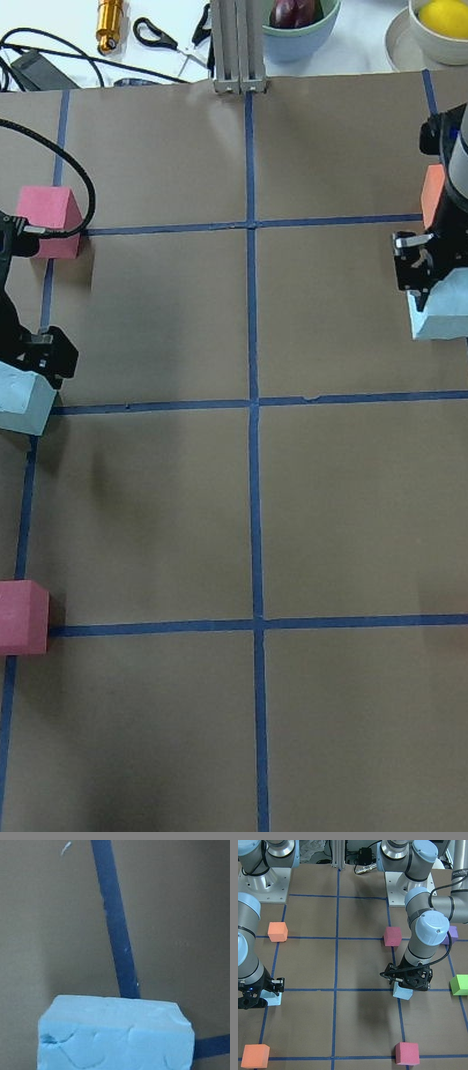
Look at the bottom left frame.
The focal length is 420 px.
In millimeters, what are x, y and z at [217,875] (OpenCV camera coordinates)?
(51, -40, 209)

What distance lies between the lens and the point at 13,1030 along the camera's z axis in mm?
217

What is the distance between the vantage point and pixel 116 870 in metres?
0.210

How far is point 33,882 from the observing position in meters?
0.211

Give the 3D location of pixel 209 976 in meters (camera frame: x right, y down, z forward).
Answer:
(0.048, 0.011, 0.213)

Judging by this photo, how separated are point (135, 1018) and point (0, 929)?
8.8 cm

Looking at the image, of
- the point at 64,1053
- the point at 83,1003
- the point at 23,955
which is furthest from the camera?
the point at 23,955

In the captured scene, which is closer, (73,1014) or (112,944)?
(73,1014)

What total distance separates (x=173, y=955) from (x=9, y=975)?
85 mm

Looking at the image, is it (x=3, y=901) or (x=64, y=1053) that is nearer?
(x=64, y=1053)

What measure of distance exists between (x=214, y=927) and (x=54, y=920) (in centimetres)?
8.1

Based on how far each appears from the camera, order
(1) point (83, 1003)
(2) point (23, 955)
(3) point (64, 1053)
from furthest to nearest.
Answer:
(2) point (23, 955)
(1) point (83, 1003)
(3) point (64, 1053)

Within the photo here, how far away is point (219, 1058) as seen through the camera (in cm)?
21.7

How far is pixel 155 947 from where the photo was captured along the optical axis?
0.697 ft

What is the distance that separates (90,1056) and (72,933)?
0.247 feet

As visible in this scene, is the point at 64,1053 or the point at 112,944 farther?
the point at 112,944

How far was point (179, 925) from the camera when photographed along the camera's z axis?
0.694ft

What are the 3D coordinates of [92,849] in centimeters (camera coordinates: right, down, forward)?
(-1.1, -5.3, 20.9)

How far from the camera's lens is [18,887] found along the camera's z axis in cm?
21.1

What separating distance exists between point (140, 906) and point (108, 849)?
3.3 centimetres

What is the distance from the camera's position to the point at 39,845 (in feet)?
0.686

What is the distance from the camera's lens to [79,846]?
0.685ft

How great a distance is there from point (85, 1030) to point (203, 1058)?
0.087 metres
